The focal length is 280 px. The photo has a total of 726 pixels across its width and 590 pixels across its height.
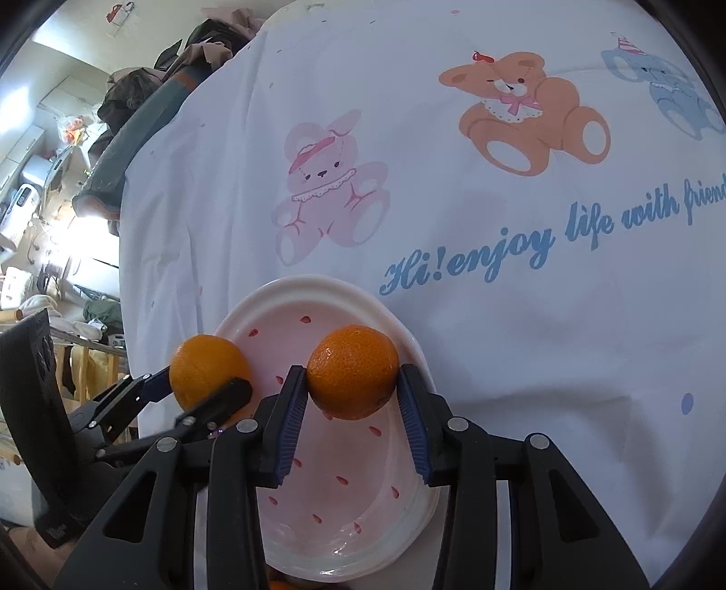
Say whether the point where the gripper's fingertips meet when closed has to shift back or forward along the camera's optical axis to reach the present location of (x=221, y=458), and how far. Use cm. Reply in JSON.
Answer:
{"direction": "back", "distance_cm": 6.8}

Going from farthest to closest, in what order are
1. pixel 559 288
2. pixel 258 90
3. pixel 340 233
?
pixel 258 90 > pixel 340 233 > pixel 559 288

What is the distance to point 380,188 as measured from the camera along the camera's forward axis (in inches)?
6.97

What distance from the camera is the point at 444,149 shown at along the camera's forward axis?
15.3cm

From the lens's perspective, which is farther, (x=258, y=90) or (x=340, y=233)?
(x=258, y=90)

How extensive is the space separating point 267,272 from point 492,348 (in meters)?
0.17

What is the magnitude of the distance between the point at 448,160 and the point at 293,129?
187mm

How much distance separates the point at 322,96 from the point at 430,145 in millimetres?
167

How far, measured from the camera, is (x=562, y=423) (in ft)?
0.29

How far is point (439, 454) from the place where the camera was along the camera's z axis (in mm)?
69

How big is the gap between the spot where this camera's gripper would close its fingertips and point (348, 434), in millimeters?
48

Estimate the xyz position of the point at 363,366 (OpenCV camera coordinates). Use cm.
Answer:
(0.5, 2.6, 11.1)

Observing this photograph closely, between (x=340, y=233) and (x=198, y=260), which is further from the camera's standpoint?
(x=198, y=260)

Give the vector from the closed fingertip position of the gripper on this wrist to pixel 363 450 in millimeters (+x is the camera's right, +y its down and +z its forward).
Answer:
(6, 49, 16)

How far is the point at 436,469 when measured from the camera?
0.06 meters

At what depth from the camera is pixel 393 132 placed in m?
0.18

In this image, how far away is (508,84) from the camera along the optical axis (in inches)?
5.17

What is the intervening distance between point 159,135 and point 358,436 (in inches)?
22.85

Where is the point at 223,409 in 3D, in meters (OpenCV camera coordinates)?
(-0.074, 0.062, 0.140)

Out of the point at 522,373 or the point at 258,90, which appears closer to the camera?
the point at 522,373

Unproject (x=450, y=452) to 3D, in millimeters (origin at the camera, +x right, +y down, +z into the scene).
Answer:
(29, 44, 70)

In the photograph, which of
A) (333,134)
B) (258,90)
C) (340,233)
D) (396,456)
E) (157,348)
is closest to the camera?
(396,456)

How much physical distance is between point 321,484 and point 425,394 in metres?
0.11

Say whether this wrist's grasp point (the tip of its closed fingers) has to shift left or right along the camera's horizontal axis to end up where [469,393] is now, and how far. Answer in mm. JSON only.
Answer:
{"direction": "right", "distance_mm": 53}

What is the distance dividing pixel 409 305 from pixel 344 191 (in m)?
0.10

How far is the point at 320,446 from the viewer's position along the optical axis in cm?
16.0

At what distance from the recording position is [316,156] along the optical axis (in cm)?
22.5
